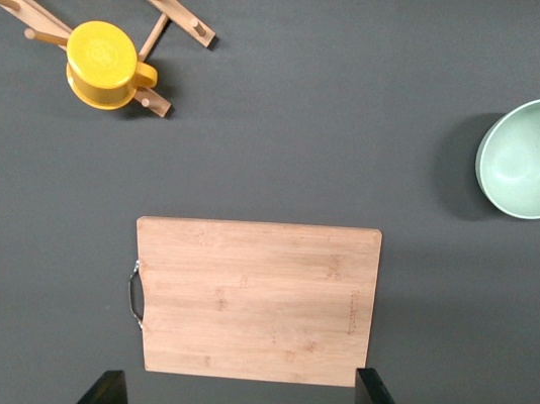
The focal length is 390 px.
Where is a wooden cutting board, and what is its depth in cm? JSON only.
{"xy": [251, 300], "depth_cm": 55.2}
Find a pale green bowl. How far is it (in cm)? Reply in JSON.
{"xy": [532, 156], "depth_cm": 48.0}
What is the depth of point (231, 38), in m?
0.48
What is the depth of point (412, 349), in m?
0.57
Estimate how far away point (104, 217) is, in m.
0.55
